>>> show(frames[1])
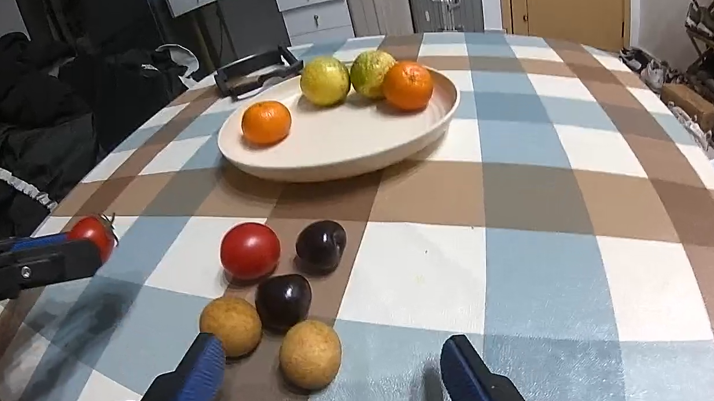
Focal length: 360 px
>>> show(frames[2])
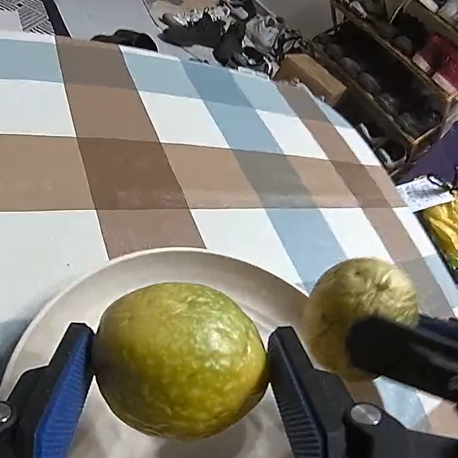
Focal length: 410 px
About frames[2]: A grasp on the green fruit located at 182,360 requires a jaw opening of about 4.7 cm.
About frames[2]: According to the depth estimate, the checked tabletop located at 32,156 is 24.4 cm from the camera.
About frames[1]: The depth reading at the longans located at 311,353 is 12.6 cm.
